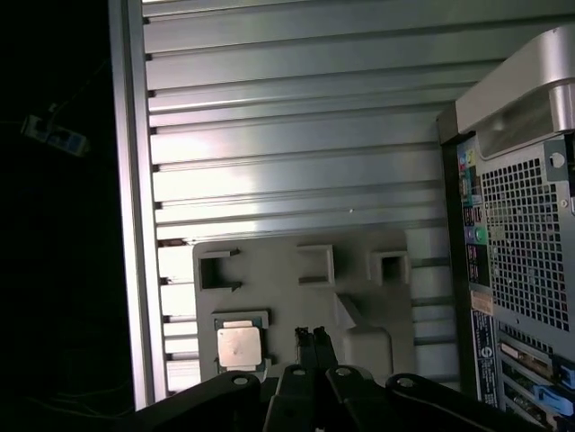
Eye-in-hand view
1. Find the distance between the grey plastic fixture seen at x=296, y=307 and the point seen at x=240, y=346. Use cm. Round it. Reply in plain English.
In the real scene, the grey plastic fixture seen at x=296, y=307 and the point seen at x=240, y=346 are separated by 7 cm, point to point.
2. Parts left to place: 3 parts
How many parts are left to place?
3 parts
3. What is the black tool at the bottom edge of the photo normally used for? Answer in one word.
Gripping
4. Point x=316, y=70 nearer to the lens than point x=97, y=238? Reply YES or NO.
YES
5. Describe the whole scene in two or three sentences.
The view looks down on a silvery metal surface with long ridges, and the area to its left is very dark. A grey plastic plate with raised holders sits near the bottom, with a pale square piece in one of them. On the right is a computer case with a perforated metal panel and colored ports, and black gripper jaws reach in from the bottom edge.
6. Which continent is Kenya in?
Kenya is in Africa.
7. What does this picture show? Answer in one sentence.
A black gripper is above a grey plastic fixture on a ridged metal surface, with a computer case at the right.
